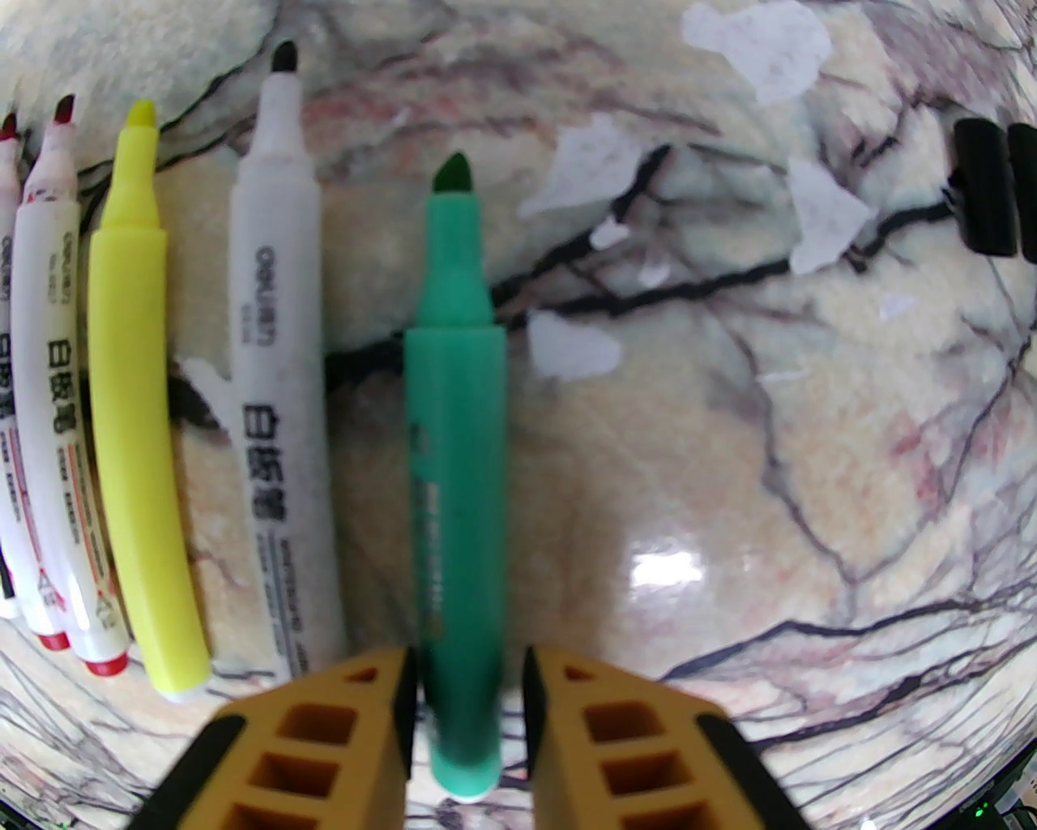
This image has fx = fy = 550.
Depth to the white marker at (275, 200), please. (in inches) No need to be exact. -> 3 in
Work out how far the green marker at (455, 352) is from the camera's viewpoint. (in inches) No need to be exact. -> 3 in
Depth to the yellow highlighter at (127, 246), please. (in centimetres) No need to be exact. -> 7 cm
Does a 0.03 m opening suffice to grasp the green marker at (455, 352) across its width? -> yep
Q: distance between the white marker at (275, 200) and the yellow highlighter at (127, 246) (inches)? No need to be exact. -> 1 in
